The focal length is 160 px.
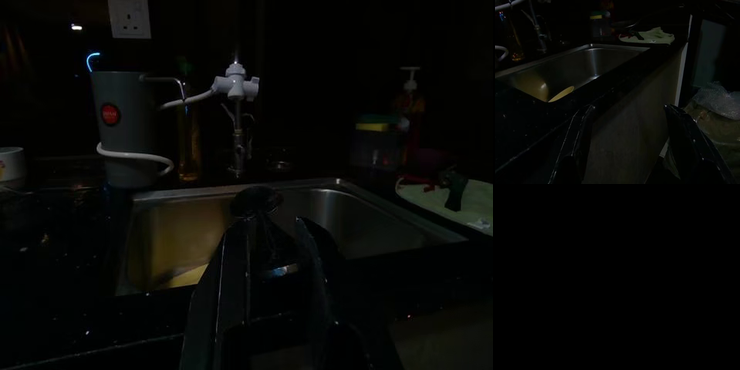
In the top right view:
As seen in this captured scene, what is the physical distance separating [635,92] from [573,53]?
424 millimetres

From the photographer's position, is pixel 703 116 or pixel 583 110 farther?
pixel 703 116

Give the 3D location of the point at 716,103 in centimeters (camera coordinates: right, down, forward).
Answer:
(50.5, 6.8, 81.9)

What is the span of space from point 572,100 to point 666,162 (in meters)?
0.800

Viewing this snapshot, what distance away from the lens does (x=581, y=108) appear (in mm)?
99

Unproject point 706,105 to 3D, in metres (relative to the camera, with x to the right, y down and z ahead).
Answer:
(0.467, 0.082, 0.842)

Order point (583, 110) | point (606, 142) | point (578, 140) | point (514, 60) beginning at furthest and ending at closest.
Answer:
point (514, 60), point (606, 142), point (583, 110), point (578, 140)

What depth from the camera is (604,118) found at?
0.358 meters

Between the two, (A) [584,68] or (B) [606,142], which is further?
(A) [584,68]

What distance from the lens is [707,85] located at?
3.220ft

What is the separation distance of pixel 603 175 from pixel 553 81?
1.452ft

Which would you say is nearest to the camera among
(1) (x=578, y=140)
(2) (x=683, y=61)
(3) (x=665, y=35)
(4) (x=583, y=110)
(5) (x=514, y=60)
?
(1) (x=578, y=140)

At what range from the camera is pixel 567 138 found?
7.4 centimetres

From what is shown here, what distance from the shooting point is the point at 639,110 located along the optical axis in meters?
0.521

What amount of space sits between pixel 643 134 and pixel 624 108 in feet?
0.758

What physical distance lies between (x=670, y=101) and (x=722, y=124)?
27.4 centimetres

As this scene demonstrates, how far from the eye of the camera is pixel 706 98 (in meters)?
0.874

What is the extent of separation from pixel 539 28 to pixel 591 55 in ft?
0.826

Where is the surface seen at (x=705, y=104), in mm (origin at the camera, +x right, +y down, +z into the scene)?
(467, 77, 850)

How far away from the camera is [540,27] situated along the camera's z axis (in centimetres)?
64.4

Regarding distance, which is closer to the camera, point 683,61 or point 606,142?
point 606,142

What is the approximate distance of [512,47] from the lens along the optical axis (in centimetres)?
56.2

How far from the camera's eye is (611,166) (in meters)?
0.449
